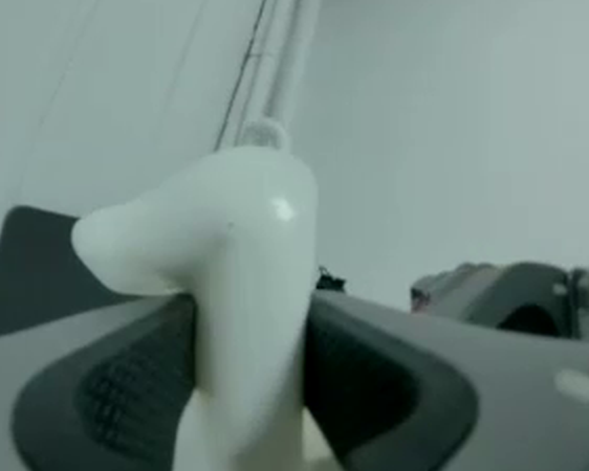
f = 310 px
Taking depth into account, point [292, 45] and point [472, 105] are 68.3 centimetres apart.
Measured from the camera, point [15, 74] is 34.2 centimetres away.
The picture puts point [309, 141] at a depth of 113.5 centimetres.
The vector from point [15, 74] to point [309, 141] has a length of 95.1 centimetres.
Relative to the camera, point [472, 105] sits at a depth of 98.8 centimetres.
